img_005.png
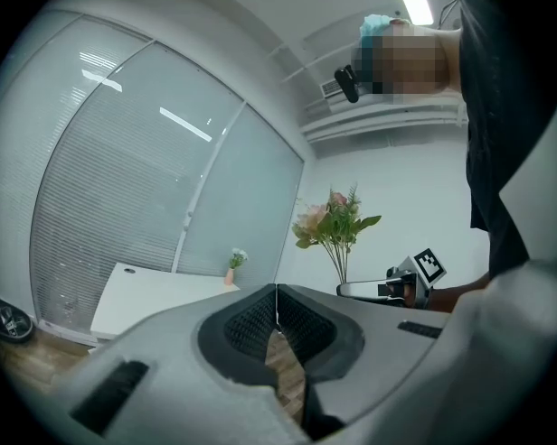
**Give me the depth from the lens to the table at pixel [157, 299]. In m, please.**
0.44 m

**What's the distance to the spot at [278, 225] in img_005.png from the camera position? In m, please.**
1.50 m

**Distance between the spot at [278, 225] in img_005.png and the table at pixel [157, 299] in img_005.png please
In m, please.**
1.23 m

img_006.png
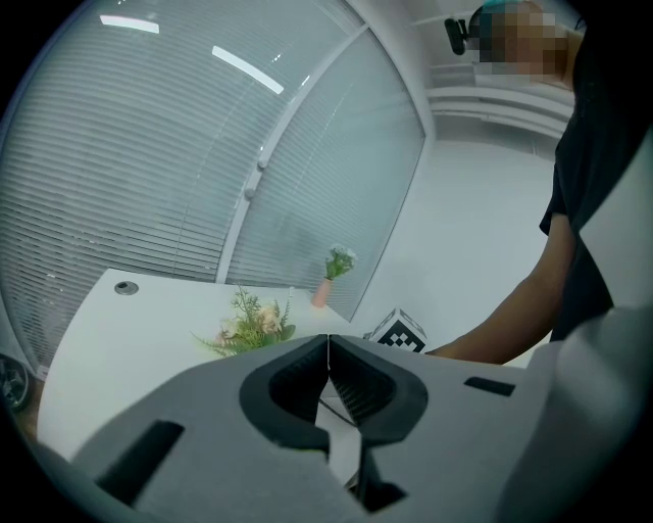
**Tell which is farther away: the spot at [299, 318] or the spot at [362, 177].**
the spot at [362, 177]

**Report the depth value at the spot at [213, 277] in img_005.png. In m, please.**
0.97 m

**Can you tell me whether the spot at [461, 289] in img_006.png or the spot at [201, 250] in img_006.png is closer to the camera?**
the spot at [201, 250] in img_006.png

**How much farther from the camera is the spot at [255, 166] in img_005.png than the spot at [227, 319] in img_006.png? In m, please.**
0.88 m

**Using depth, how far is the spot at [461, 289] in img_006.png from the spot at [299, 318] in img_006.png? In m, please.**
1.18 m

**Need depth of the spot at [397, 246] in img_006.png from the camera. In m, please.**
1.25 m

